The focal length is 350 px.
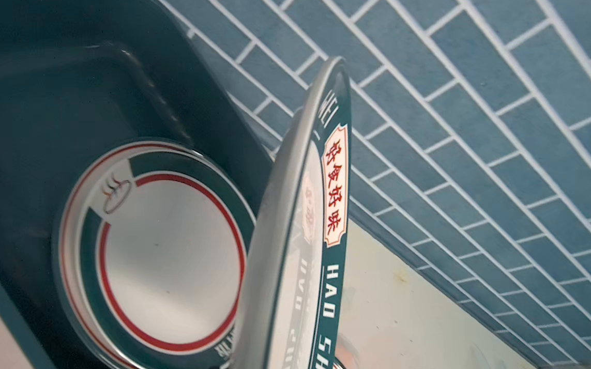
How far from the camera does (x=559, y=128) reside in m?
0.441

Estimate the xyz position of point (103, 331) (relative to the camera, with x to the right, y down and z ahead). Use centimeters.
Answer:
(-13.0, 9.3, 21.5)

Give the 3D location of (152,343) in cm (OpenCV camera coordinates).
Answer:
(-10.7, 11.0, 24.3)

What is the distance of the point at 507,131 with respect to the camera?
451 millimetres

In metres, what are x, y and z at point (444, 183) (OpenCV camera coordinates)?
(0.195, -0.001, 0.521)

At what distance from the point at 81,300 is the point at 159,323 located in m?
0.064

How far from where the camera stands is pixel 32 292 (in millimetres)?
218

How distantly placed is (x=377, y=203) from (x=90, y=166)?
1.392 feet

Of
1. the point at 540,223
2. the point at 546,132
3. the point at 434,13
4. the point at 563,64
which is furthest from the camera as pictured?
the point at 540,223

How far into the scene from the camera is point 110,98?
1.055 feet

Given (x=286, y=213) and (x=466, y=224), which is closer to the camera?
(x=286, y=213)

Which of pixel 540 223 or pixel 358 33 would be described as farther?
pixel 540 223

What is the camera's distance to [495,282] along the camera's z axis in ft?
2.190

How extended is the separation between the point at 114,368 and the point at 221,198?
165 mm

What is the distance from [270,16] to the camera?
0.377 metres

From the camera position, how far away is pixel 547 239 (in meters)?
0.573

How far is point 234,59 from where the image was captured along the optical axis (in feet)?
1.365

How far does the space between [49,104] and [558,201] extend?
1.989ft

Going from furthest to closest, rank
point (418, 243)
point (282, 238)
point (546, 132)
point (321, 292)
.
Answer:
point (418, 243)
point (546, 132)
point (321, 292)
point (282, 238)

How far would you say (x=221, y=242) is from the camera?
1.075 ft

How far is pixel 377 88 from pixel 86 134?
32.1 cm

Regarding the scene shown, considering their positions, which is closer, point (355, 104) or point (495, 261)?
point (355, 104)

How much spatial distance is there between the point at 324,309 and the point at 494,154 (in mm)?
356
